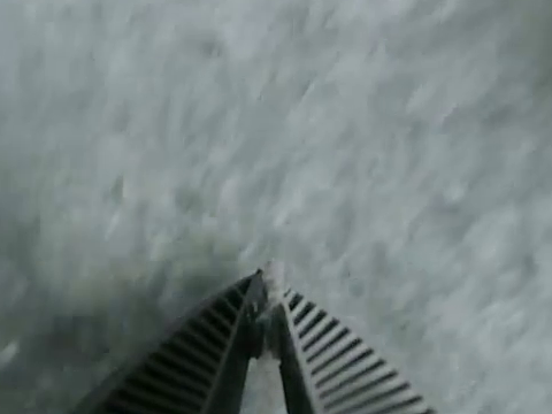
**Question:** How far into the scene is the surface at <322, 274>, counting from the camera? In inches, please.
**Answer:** Roughly 6.0 inches.

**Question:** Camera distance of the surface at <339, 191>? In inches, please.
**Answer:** Roughly 6.3 inches.

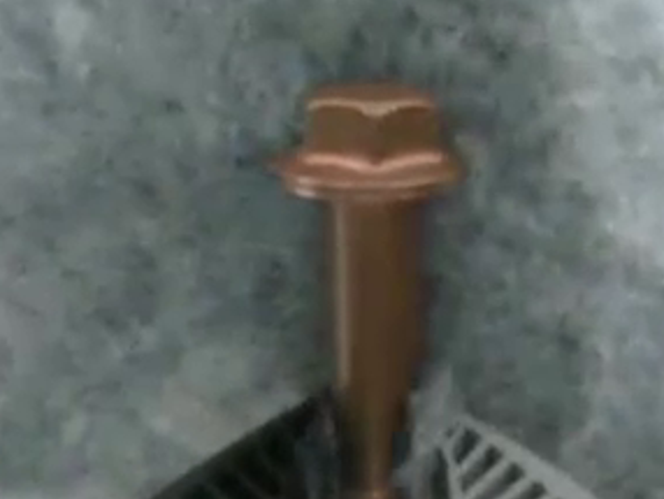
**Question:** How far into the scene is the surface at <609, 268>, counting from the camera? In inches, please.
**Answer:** Roughly 4.6 inches.

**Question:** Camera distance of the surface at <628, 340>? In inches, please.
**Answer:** Roughly 4.7 inches.

